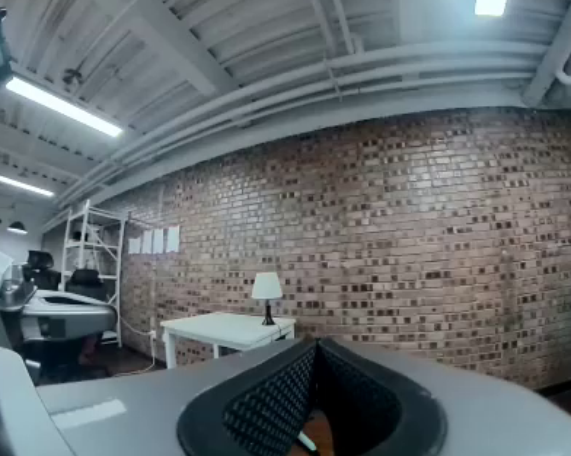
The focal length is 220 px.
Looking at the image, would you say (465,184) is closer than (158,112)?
Yes

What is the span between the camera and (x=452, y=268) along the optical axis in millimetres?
1219

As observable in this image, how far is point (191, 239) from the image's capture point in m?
2.30

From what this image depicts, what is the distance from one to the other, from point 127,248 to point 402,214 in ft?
11.43

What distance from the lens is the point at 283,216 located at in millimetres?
1866

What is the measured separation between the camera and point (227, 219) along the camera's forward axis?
6.975 ft

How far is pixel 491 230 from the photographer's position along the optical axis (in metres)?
1.13

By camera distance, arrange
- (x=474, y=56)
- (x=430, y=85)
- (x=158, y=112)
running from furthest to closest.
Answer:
(x=158, y=112) → (x=430, y=85) → (x=474, y=56)

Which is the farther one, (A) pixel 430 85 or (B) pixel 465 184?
(A) pixel 430 85

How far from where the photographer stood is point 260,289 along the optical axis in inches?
57.73

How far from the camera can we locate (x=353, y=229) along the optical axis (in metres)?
1.58

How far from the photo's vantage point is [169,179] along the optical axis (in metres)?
2.71

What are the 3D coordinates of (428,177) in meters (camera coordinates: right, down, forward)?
(1.059, -0.388, 1.399)

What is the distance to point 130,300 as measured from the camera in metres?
2.67

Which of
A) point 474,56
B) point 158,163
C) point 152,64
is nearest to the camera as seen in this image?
point 474,56

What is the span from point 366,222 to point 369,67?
129.1 cm

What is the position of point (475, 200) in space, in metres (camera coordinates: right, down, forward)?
(1.348, -0.203, 1.216)

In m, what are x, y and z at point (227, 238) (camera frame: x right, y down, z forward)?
(-0.548, 0.096, 2.082)

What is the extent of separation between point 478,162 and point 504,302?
3.440 ft

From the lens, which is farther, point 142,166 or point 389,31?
point 142,166

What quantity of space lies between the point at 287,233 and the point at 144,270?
2.04m

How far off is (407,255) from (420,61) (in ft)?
4.77

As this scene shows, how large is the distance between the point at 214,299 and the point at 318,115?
198.4 centimetres
